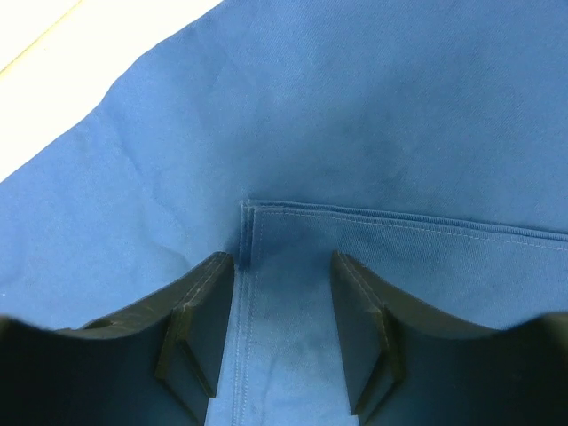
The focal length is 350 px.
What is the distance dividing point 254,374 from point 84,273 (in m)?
0.098

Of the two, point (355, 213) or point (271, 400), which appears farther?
point (271, 400)

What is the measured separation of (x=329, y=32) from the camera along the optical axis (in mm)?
141

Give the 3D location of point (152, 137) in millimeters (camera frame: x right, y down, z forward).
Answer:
(-58, -33, 154)

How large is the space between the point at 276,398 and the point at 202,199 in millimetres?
107

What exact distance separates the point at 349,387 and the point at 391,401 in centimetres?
4.5

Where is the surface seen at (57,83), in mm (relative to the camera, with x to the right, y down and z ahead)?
(-100, -57, 153)

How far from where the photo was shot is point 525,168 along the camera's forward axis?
145 millimetres

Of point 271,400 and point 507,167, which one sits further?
point 271,400

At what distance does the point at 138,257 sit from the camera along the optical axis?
16.6 cm

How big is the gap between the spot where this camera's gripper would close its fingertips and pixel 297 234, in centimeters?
1.5

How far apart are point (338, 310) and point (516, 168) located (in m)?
0.096

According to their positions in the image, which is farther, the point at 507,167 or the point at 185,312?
the point at 507,167

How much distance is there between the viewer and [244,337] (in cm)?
17.0

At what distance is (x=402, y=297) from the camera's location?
9.2 centimetres

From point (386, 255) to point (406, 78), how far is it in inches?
2.97

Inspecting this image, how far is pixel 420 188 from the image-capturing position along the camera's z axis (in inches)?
5.90

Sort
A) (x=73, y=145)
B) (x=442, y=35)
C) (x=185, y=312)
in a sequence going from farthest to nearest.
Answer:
(x=73, y=145)
(x=442, y=35)
(x=185, y=312)

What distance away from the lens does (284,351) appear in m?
0.170

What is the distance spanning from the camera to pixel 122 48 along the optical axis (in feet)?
0.486

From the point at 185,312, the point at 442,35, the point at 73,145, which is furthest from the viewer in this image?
the point at 73,145

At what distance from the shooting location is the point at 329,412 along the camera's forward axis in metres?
0.174

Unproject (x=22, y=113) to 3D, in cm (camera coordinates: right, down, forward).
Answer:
(-11.8, -4.5, 15.7)

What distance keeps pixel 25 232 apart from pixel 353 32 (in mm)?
177

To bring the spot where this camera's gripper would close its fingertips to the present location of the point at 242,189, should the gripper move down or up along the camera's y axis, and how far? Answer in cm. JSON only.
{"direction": "up", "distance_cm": 2.9}

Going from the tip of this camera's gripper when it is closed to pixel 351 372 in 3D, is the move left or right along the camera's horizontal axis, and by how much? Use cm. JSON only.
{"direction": "right", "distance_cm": 2.4}

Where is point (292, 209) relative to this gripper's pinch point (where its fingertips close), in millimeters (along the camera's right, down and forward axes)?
(7, -20, 6)
